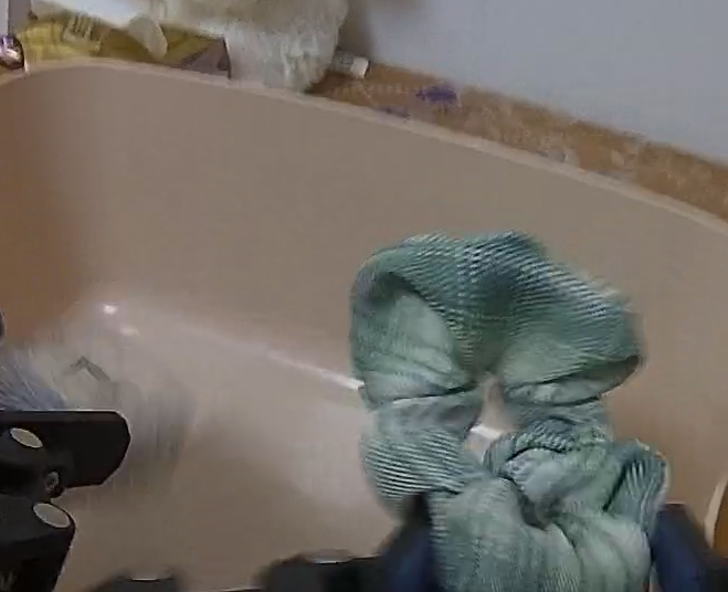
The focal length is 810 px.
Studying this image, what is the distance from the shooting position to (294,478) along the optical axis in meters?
0.30

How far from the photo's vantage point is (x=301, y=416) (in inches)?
12.68

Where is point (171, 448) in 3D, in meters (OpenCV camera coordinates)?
(-0.075, 0.057, 0.308)

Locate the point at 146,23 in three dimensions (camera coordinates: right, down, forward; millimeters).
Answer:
(-120, -141, 412)

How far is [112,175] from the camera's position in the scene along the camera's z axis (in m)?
0.33

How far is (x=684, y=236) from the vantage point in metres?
0.24

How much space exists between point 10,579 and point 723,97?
0.50 m

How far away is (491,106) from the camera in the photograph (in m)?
0.56

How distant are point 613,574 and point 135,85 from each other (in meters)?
0.26

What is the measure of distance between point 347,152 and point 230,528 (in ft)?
0.45

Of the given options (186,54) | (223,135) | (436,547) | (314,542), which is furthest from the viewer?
(186,54)

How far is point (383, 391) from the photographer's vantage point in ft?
0.47

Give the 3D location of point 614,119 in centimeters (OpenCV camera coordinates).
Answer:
(16.8, -12.2, 54.0)

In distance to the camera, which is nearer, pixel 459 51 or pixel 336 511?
pixel 336 511

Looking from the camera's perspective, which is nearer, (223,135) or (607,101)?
(223,135)

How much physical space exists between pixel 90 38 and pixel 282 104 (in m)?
0.23

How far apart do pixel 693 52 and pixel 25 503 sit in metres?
0.49

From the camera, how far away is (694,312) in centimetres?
25.0

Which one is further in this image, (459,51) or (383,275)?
(459,51)

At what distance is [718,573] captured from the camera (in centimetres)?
9.5

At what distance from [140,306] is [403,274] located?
0.805 ft

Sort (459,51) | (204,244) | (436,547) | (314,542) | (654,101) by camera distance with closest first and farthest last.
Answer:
(436,547) < (314,542) < (204,244) < (654,101) < (459,51)

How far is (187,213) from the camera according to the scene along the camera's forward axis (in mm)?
328
